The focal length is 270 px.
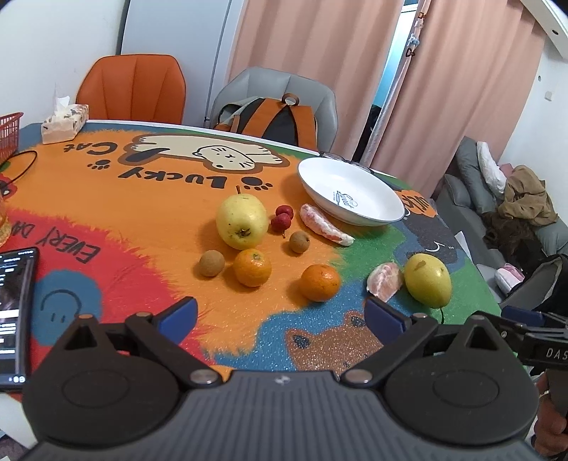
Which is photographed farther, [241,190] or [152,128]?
[152,128]

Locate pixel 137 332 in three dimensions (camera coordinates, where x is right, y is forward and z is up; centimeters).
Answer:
(-4.9, 7.6, -3.3)

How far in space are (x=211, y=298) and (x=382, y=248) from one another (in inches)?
10.78

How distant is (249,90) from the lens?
89.2 cm

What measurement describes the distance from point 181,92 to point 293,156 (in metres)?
0.687

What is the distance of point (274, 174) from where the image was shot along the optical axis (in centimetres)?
49.3

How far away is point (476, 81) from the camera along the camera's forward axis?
4.435ft

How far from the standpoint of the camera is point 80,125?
0.443 m

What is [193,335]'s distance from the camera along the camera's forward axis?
21.2 cm

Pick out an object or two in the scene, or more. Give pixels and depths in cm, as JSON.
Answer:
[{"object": "table mat", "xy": [142, 198], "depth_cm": 33.5}, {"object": "white bowl", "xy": [351, 191], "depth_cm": 50.4}, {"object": "grey chair", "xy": [309, 88], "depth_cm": 90.7}]

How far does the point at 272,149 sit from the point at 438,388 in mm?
597

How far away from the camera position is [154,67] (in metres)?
0.857

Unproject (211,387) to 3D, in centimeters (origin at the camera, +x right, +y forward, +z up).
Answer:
(-1.7, 5.6, -3.8)

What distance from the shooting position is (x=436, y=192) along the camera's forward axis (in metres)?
2.042

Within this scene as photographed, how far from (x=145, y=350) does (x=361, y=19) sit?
6.052ft

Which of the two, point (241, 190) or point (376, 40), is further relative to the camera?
point (376, 40)

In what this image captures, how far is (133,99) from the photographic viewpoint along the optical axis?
0.884 m

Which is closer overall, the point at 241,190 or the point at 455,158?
the point at 241,190
